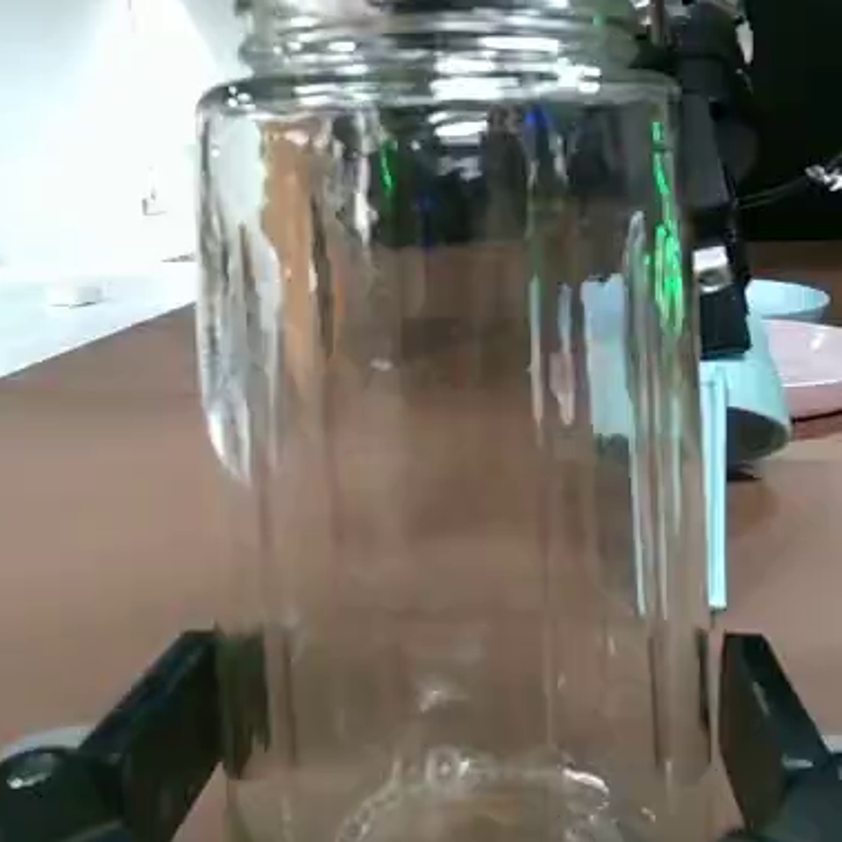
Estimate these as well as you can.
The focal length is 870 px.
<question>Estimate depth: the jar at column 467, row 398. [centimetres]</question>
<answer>10.8 cm</answer>
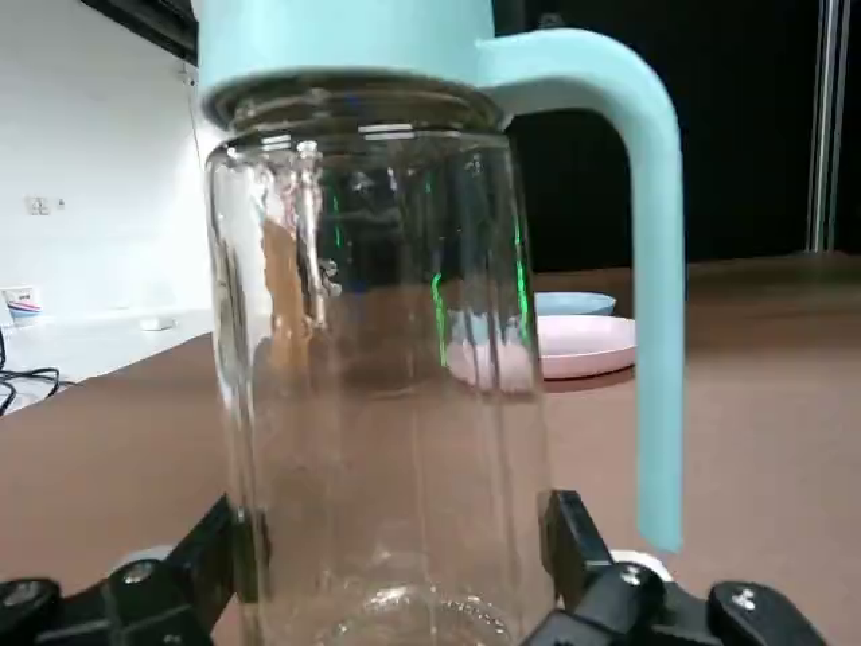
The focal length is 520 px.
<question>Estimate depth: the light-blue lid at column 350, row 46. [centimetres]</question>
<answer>9.4 cm</answer>
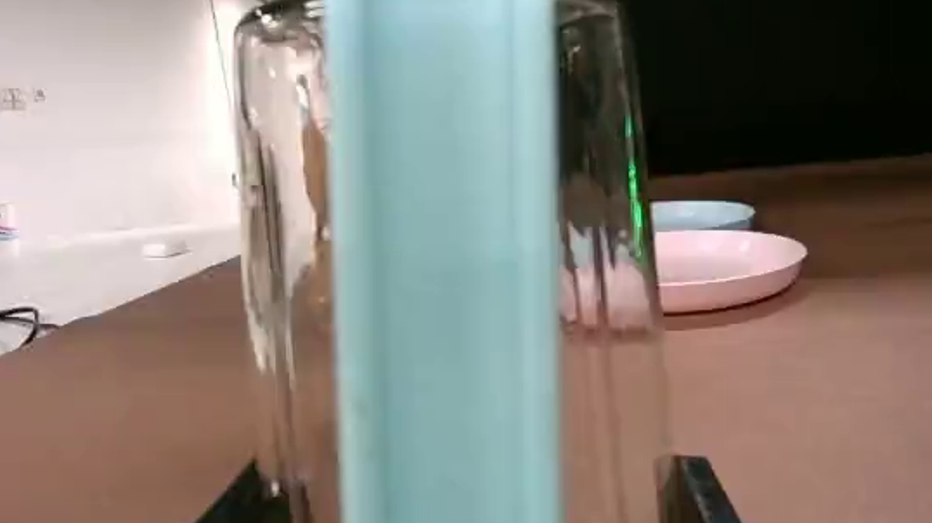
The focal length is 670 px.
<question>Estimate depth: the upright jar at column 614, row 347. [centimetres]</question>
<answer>12.6 cm</answer>
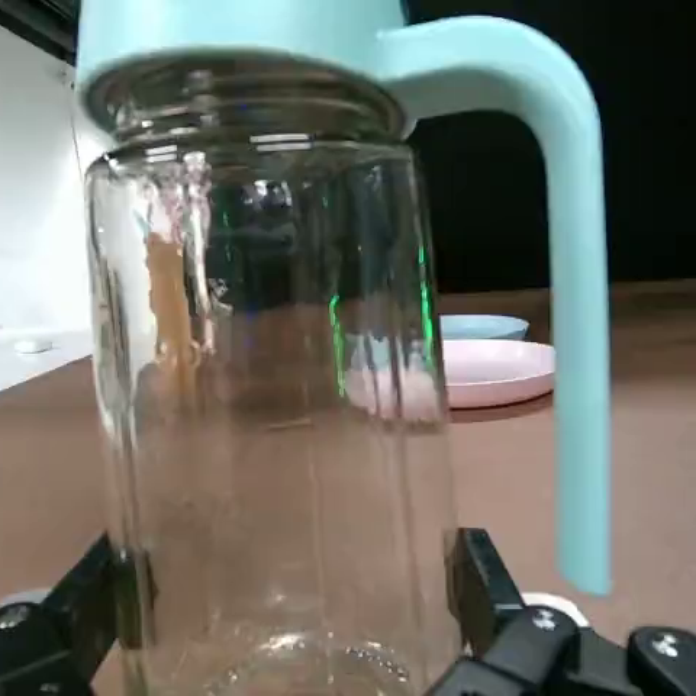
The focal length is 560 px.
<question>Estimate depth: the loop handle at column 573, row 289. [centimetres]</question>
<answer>10.7 cm</answer>
